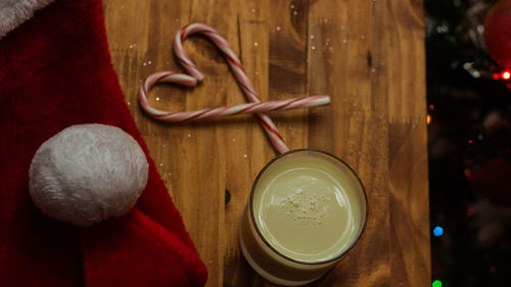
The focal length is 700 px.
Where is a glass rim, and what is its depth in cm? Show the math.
Position in the image: (276, 250)
Endpoints: (257, 177), (361, 237)
Size in pixels = sqrt((361 - 257)^2 + (237 - 177)^2) = 120 px
True size: about 8.2 cm
Depth = focal length * true size / size in pixels = 700 * 8.2 / 120 = 47.8 cm
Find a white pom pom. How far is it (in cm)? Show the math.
Position in the image: (88, 174)
Endpoints: (30, 187), (146, 160)
Size in pixels = sqrt((146 - 30)^2 + (187 - 160)^2) = 119 px
True size: about 7.6 cm
Depth = focal length * true size / size in pixels = 700 * 7.6 / 119 = 44.7 cm
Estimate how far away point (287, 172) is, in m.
0.499
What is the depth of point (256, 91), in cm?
55.2
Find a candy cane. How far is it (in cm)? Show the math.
Position in the image: (239, 79)
Endpoints: (155, 73), (327, 103)
Size in pixels = sqrt((327 - 155)^2 + (103 - 73)^2) = 175 px
True size: about 13.4 cm
Depth = focal length * true size / size in pixels = 700 * 13.4 / 175 = 53.6 cm
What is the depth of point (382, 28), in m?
0.571
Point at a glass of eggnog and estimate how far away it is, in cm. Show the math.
Position in the image: (303, 217)
Endpoints: (264, 277), (338, 158)
Size in pixels = sqrt((338 - 264)^2 + (277 - 158)^2) = 140 px
True size: about 9.8 cm
Depth = focal length * true size / size in pixels = 700 * 9.8 / 140 = 49.0 cm
